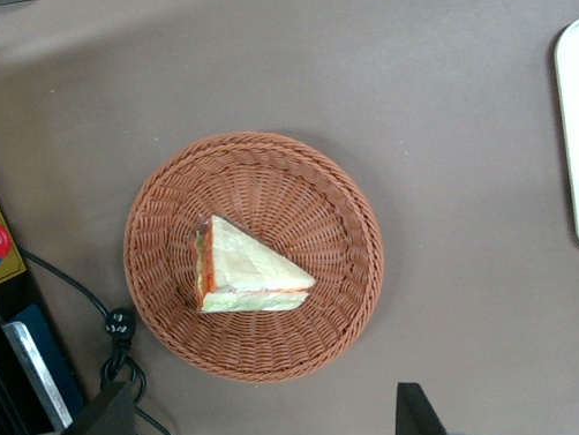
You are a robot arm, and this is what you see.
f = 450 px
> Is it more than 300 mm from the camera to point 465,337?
Yes.
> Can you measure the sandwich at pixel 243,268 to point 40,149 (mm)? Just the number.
296
